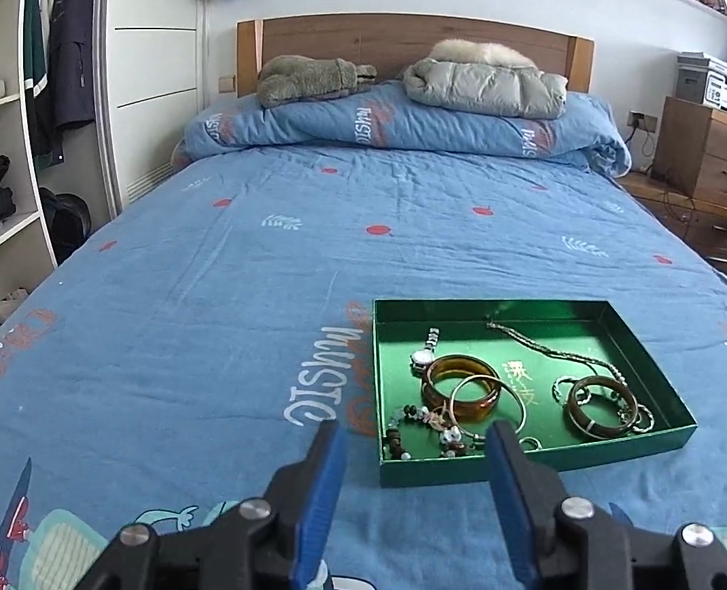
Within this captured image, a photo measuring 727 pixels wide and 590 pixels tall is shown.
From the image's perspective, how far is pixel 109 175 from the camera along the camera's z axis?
1.271 metres

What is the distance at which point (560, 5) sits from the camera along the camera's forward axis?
4.512ft

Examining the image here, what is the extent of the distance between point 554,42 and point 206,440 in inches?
74.72

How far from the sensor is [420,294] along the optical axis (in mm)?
543

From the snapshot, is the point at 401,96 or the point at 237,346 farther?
the point at 401,96

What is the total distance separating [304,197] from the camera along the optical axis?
0.894 m

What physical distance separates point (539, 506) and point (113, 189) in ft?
5.304

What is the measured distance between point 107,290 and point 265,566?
65.6 cm

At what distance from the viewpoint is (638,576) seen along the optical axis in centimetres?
5.3

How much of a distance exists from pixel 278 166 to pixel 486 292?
2.646ft

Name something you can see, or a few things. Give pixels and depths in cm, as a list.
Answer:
- bed (164, 284): 58.7 cm

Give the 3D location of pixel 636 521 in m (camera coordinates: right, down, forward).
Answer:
(0.215, 0.182, 0.245)

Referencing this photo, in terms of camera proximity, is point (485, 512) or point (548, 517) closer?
point (548, 517)

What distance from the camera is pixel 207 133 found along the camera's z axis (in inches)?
50.97

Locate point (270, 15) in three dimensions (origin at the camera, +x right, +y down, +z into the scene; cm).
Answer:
(-46.5, -127.3, 156.3)

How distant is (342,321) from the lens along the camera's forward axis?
19.39 inches

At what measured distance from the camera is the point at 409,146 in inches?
50.79

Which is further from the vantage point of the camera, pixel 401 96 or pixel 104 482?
pixel 401 96
